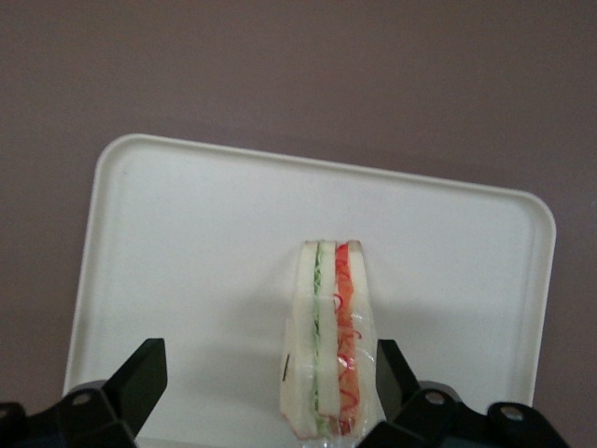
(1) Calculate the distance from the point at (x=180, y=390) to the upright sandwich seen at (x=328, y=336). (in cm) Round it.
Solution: 15 cm
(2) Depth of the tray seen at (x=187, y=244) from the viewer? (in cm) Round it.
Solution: 30 cm
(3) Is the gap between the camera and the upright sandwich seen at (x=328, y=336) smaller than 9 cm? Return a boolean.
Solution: False
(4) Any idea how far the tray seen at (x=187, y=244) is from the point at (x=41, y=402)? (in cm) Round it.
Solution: 18 cm
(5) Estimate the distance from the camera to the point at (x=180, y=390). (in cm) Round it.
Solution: 30 cm
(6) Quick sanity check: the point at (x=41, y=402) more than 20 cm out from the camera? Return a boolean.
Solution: True
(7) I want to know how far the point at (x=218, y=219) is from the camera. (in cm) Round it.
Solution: 30 cm
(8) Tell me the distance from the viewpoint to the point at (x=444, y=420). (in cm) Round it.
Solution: 9 cm
